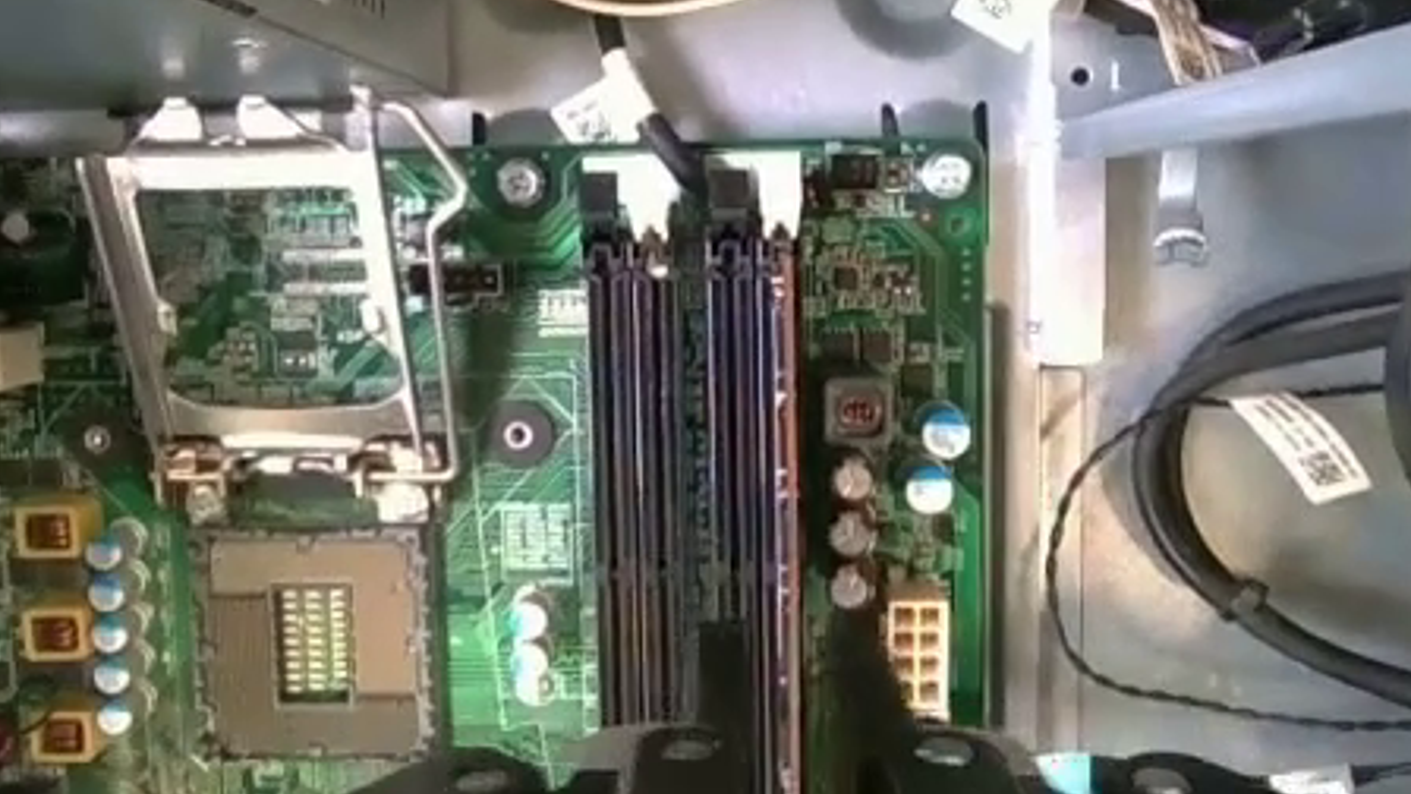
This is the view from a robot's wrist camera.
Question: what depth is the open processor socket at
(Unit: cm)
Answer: 22.0 centimetres

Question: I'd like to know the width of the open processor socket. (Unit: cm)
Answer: 3.8 centimetres

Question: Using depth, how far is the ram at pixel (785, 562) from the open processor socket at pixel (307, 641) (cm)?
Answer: 8.7 centimetres

